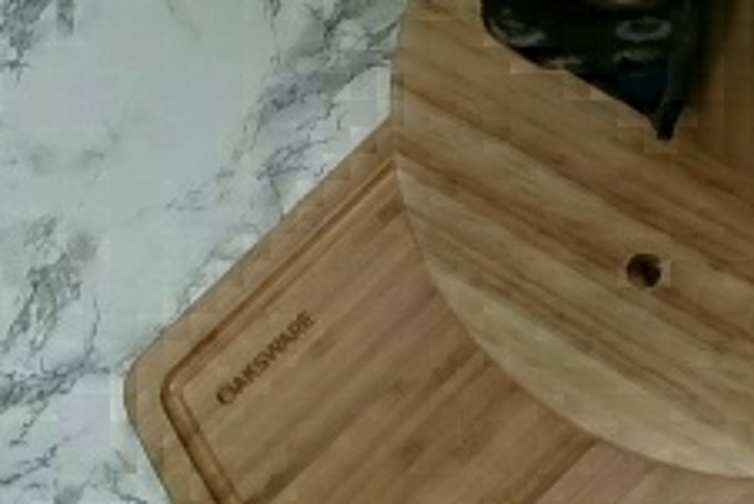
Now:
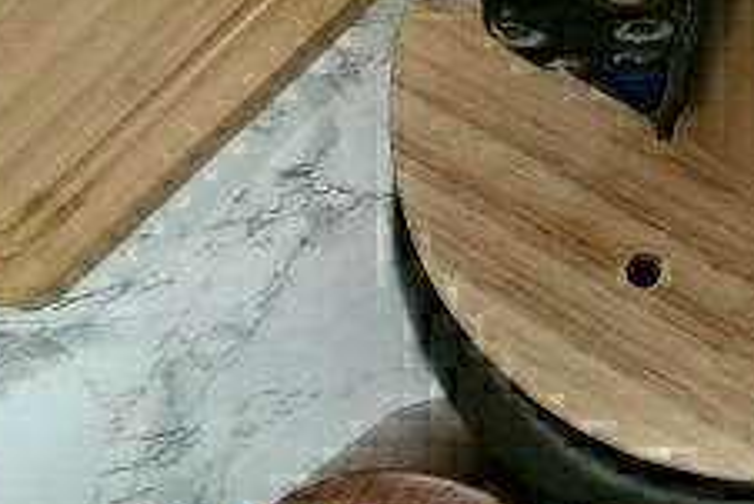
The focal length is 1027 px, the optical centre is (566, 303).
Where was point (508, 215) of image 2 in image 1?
moved
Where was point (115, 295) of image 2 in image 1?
out of view
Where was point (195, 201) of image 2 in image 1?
out of view
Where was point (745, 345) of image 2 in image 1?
moved
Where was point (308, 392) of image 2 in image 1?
out of view
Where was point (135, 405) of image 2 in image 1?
out of view
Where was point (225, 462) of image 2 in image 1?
out of view
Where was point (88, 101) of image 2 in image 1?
out of view
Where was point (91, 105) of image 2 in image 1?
out of view
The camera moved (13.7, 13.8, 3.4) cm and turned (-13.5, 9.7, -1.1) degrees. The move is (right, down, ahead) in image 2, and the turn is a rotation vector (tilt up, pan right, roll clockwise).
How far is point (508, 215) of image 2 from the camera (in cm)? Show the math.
In image 1: it moved, so can't triangulate
Depth by eye: about 17.7 cm
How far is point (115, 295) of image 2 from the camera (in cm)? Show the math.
In image 1: out of view, so can't triangulate
Depth by eye: about 37.1 cm
